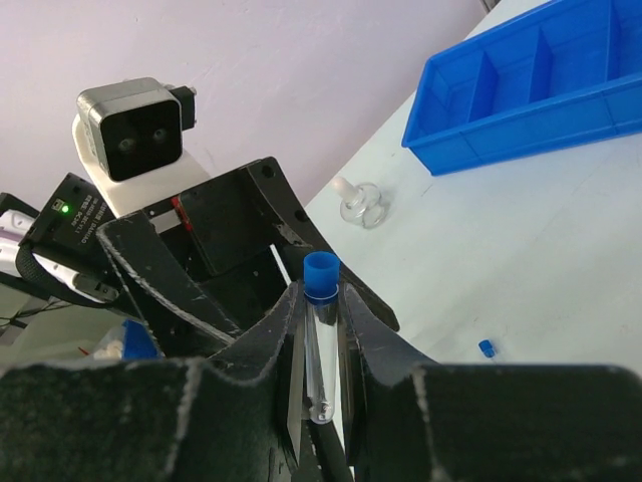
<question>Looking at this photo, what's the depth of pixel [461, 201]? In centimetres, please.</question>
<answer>57 cm</answer>
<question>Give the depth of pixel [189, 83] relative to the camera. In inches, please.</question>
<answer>28 in</answer>
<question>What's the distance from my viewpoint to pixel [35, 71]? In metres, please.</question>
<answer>0.63 m</answer>
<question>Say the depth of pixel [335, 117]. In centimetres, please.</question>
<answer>83 cm</answer>
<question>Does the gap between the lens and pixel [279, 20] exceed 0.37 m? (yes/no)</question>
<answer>yes</answer>
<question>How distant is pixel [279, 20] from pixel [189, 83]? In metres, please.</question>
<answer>0.20 m</answer>
